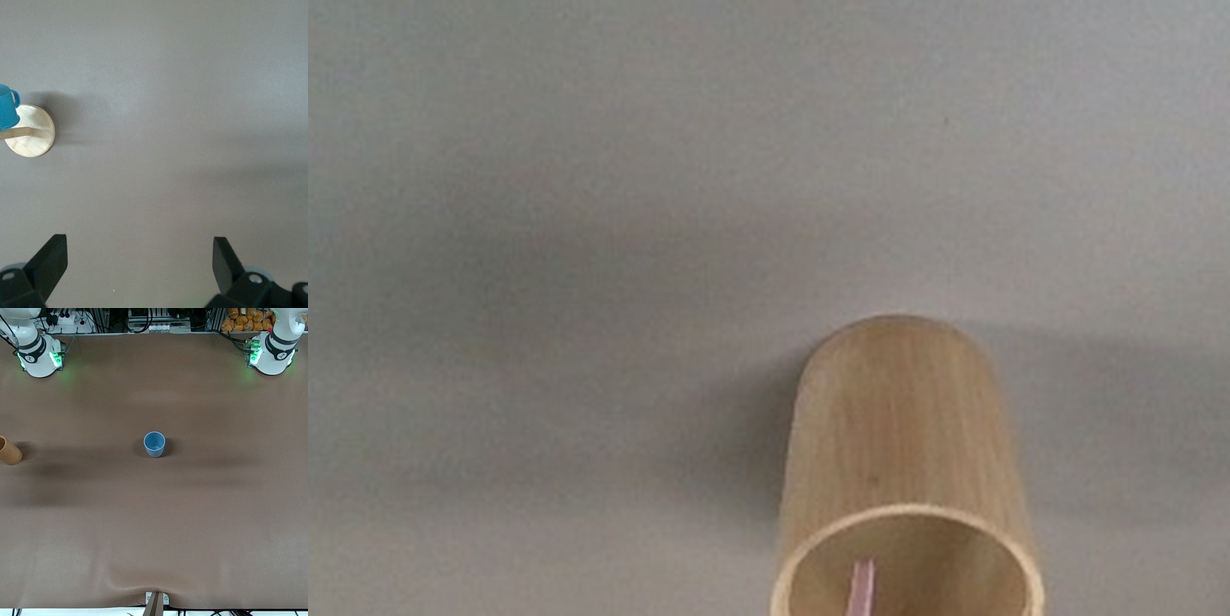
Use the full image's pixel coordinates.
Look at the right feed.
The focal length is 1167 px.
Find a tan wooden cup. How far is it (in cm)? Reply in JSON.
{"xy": [910, 506], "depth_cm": 32.9}
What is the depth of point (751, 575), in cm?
50.1
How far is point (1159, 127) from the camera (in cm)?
39.8
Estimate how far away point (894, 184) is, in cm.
40.7
